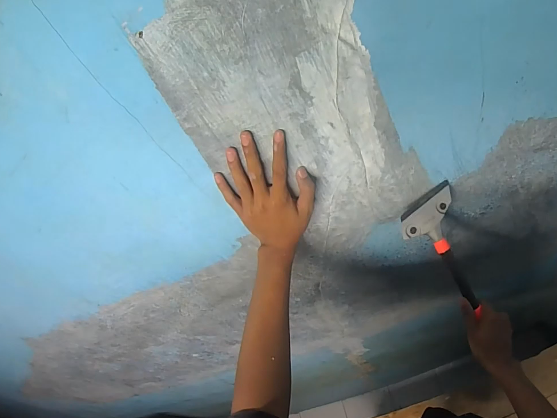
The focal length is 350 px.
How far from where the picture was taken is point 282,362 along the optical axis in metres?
0.419

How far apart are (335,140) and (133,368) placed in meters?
0.934

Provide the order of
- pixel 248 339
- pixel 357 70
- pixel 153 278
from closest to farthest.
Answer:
pixel 357 70, pixel 248 339, pixel 153 278

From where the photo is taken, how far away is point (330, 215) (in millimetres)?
536

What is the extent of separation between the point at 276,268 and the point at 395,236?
0.836 ft

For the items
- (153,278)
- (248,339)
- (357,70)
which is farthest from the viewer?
(153,278)

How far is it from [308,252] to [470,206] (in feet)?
1.004

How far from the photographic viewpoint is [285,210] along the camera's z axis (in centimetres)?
46.4

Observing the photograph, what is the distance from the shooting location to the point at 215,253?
0.571 metres

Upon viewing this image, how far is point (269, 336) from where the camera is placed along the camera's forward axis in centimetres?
42.1

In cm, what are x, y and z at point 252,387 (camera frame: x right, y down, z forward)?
(-4.3, 20.9, 38.6)

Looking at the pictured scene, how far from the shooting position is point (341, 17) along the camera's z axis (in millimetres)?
303

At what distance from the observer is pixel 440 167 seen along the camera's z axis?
483 millimetres

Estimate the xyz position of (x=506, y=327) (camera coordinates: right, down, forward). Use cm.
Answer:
(36.8, 19.6, 46.6)

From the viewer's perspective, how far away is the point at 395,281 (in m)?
0.750

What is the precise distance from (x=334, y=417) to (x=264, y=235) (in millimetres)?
1803

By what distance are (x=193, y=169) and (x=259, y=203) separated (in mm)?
98

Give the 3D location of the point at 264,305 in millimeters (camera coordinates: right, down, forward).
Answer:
(-21, 121, 439)

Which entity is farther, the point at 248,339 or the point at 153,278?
the point at 153,278

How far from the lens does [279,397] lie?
38.7 cm

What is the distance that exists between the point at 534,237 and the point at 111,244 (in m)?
0.927

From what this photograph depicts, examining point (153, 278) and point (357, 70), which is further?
point (153, 278)
